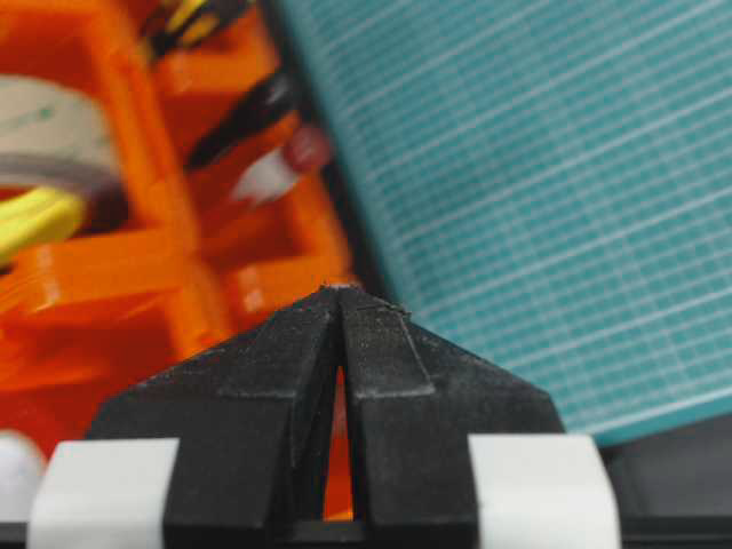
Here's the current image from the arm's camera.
The distance from the camera to the surface at (667, 284) minus the distance to the surface at (150, 277) comes out to 0.173 metres.
The surface at (365, 17) sits 0.497 metres from the camera.
Along the viewing axis, the surface at (383, 85) lies beyond the surface at (223, 221) by 0.146 metres.
